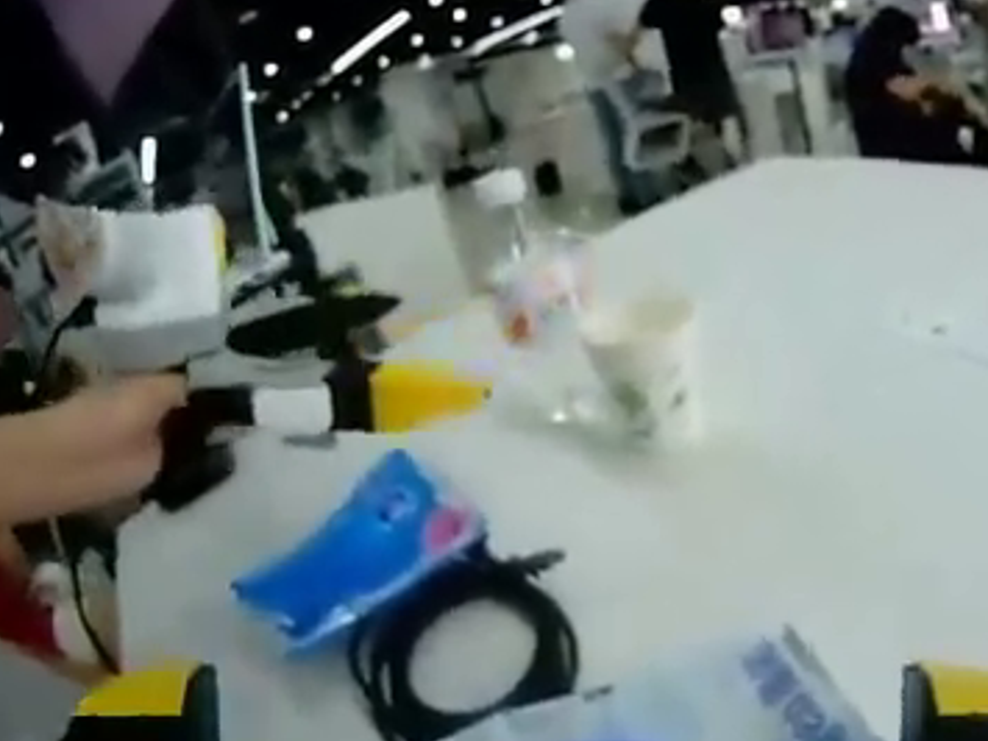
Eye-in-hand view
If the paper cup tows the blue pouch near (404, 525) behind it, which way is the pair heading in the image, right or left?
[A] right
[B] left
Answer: [A]
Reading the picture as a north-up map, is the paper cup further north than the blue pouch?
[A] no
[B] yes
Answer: [B]
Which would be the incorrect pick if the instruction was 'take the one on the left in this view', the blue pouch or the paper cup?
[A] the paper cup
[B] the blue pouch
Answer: [A]
